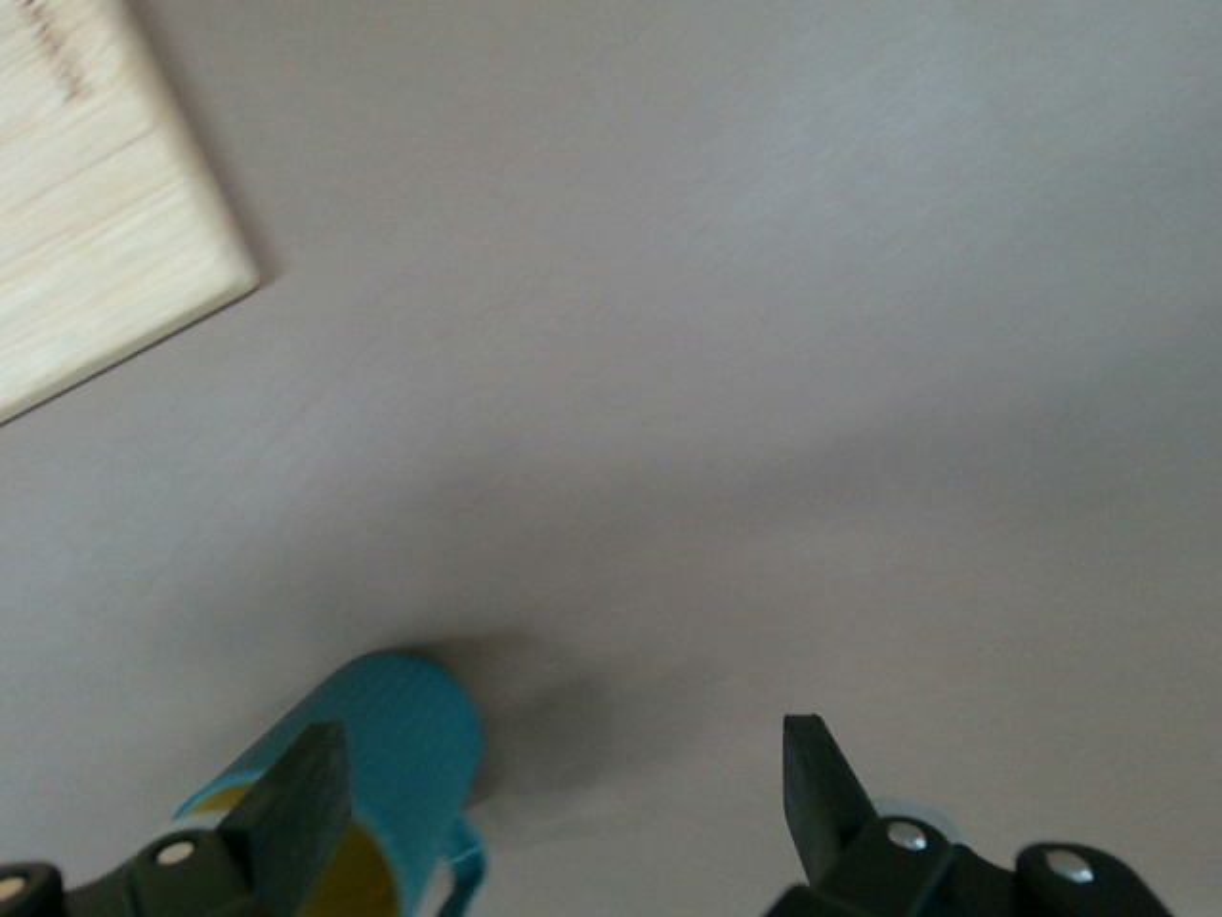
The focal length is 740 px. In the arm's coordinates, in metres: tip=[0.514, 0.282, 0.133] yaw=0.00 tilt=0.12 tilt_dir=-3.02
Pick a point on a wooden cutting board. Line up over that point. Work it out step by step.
Wooden cutting board: pixel (121, 243)
Spot straight below the gripper: (625, 569)
Gap right in the image ≈ -0.188 m
Gap up in the image ≈ 0.129 m
Image right, in the arm's axes = (cos(yaw), sin(yaw)) = (cos(0.00), sin(0.00)) = (1.000, 0.000)
Image up, in the arm's axes = (-sin(yaw), cos(yaw)) = (0.000, 1.000)
Move = gap right * image right + gap up * image up = -0.188 * (1.000, 0.000) + 0.129 * (0.000, 1.000) = (-0.188, 0.129) m
Goal = tip + move = (0.514, 0.282) + (-0.188, 0.129) = (0.326, 0.411) m
Length of the move = sqrt((-0.188)^2 + 0.129^2) = 0.228 m
Lined up before the move (within 0.02 m)? 0.228 >= 0.02, so no
